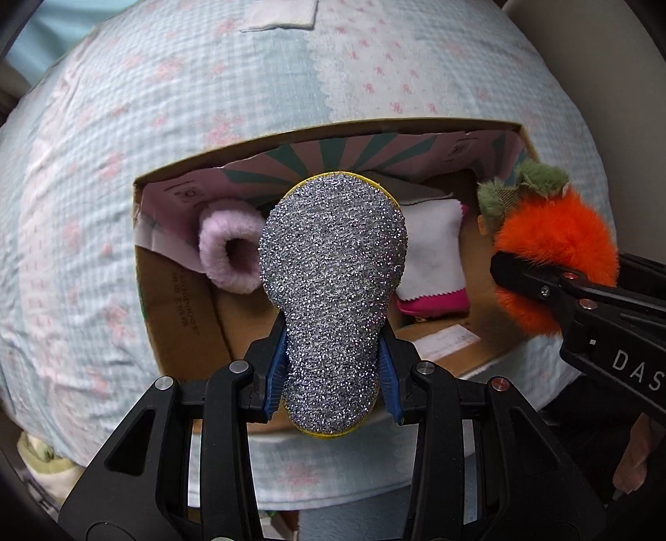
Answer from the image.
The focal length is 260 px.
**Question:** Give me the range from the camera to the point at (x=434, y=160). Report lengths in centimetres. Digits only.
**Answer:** 19.7

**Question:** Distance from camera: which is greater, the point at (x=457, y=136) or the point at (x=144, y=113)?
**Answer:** point at (x=144, y=113)

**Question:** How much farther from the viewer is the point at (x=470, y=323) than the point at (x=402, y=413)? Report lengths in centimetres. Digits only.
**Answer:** 12.0

